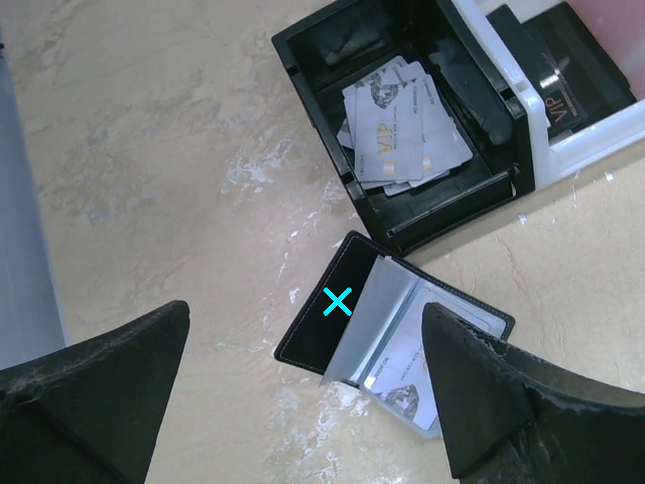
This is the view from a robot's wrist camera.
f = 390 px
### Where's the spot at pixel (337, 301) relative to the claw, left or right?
Right

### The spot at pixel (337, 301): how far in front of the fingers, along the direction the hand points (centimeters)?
Approximately 7 centimeters

